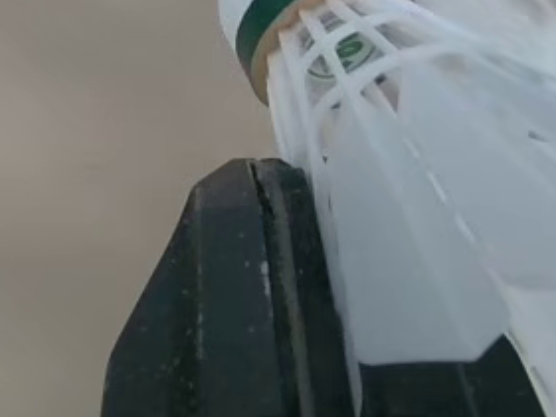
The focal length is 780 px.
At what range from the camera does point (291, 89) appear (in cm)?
9.8

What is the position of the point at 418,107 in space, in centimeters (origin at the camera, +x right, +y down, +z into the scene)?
(1.6, -1.1, 8.8)

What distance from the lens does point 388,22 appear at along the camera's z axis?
98 millimetres

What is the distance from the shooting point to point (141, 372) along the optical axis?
0.064m

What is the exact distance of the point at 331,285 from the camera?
0.221 ft

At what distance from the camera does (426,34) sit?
0.315ft

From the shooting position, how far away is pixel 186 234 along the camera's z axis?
2.97 inches

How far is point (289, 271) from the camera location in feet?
0.225

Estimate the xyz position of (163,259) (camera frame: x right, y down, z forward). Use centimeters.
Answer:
(-1.1, 0.5, 7.4)

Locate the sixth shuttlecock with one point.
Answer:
[432,170]

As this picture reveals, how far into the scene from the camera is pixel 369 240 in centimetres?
7.1
